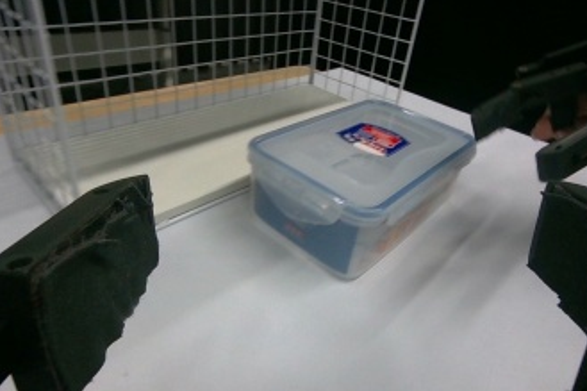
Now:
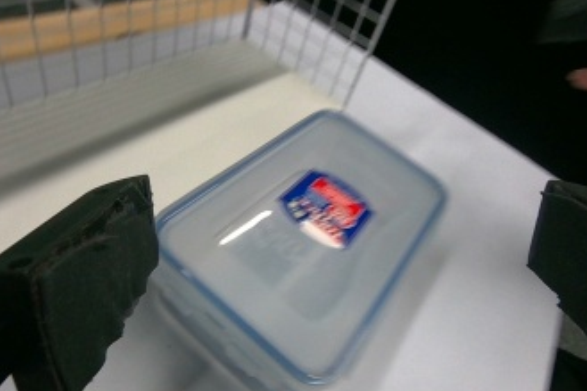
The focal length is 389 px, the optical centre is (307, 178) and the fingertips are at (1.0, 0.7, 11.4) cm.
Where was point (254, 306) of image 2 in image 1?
[320, 175]
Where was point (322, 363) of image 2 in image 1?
[370, 204]
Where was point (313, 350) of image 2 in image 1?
[364, 198]
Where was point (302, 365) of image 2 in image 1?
[356, 203]
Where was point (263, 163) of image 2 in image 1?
[325, 119]
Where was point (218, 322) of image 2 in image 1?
[296, 181]
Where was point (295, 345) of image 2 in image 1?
[350, 194]
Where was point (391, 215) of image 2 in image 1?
[425, 145]
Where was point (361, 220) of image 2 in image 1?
[400, 145]
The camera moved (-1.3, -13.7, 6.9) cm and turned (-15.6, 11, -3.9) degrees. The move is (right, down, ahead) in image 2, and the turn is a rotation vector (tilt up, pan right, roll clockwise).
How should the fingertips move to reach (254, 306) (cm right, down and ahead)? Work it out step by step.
Match in image 1: (320, 175)
Lens distortion: small
Corrected for the turn = (320, 175) rotated by (15.6, -11, 3.9) degrees = (247, 63)
Shift in y = 63 - 306 = -243 px
Pixels from centre = 63 - 178 = -115 px
Depth = (focal length * move down - pixels from centre * move ahead) / shift = (389 * (-13.7) - (-115) * 6.9) / (-243) = (-5329.3 - (-793.5)) / (-243) = -4535.8 / (-243) = 18.7 cm
Right of the camera = (x - centre x) * depth / focal length = (254 - 307) * 18.7 / 389 = -2.5 cm
Down from the camera = (y - centre y) * depth / focal length = (306 - 178) * 18.7 / 389 = 6.2 cm
Offset = (right, down, depth) - fingertips = (-2.5, 6.2, 18.7) - (1.0, 0.7, 11.4) = (-3.5, 5.5, 7.3) cm
Would closing now pinch that exact spot? no
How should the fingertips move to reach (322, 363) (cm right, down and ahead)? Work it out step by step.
Match in image 1: (370, 204)
Lens distortion: small
Corrected for the turn = (370, 204) rotated by (15.6, -11, 3.9) degrees = (297, 99)
Shift in y = 99 - 363 = -264 px
Pixels from centre = 99 - 178 = -79 px
Depth = (focal length * move down - pixels from centre * move ahead) / shift = (389 * (-13.7) - (-79) * 6.9) / (-264) = (-5329.3 - (-545.1)) / (-264) = -4784.2 / (-264) = 18.1 cm
Right of the camera = (x - centre x) * depth / focal length = (322 - 307) * 18.1 / 389 = 0.7 cm
Down from the camera = (y - centre y) * depth / focal length = (363 - 178) * 18.1 / 389 = 8.6 cm
Offset = (right, down, depth) - fingertips = (0.7, 8.6, 18.1) - (1.0, 0.7, 11.4) = (-0.3, 7.9, 6.7) cm
Would closing now pinch that exact spot? no
